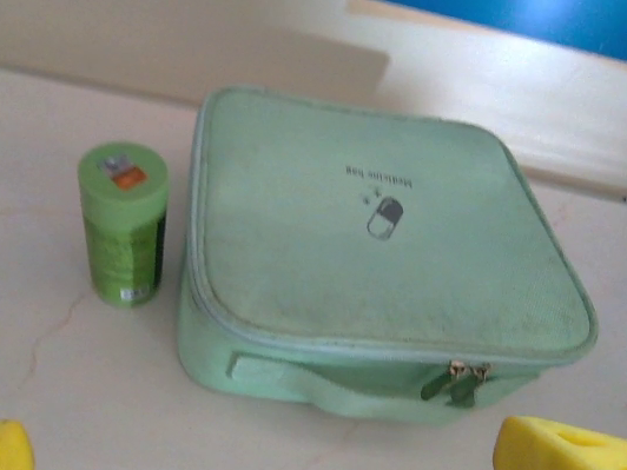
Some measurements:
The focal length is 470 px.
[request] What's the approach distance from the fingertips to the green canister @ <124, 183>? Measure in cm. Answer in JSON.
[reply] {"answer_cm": 17.7}
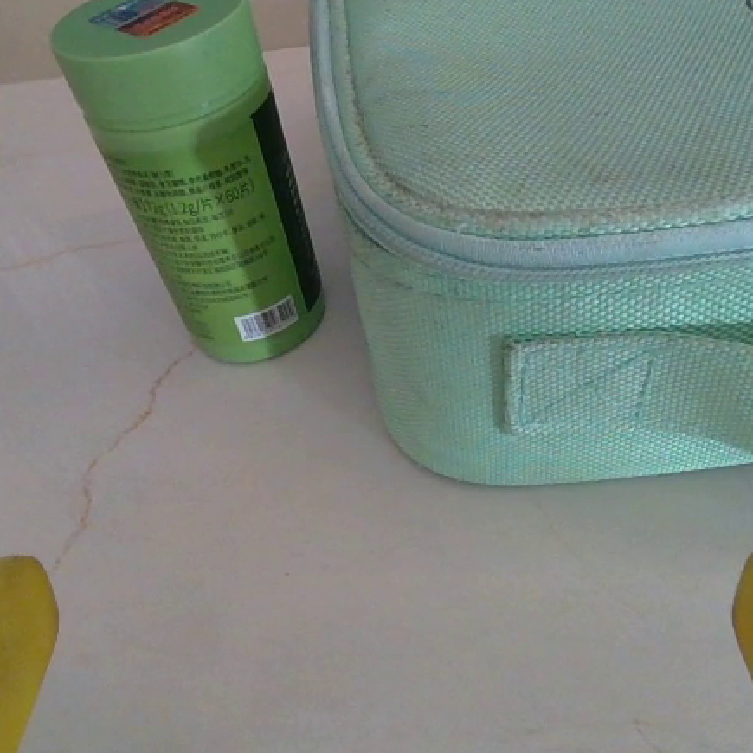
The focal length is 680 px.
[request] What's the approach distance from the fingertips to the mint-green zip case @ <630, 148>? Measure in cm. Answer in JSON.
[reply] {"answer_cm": 6.7}
